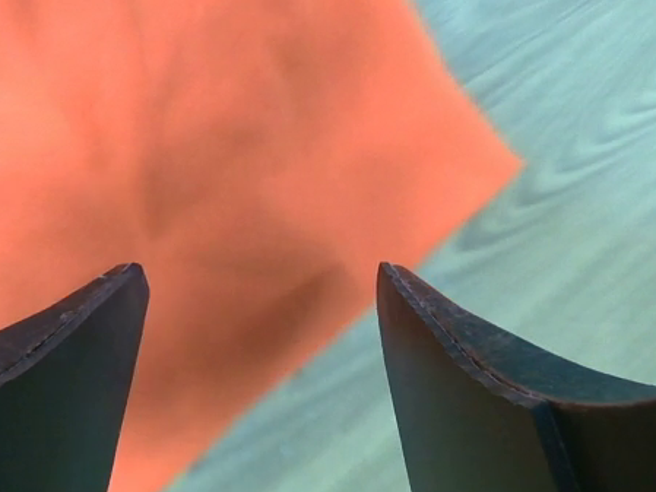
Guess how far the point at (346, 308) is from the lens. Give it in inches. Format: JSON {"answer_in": 8.2}
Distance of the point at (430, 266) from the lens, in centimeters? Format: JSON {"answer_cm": 21.7}
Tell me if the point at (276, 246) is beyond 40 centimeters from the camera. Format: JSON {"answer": false}
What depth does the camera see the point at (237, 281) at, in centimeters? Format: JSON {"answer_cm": 19.1}
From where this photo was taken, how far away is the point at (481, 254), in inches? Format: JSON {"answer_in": 8.8}
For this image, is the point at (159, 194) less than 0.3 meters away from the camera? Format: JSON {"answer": true}
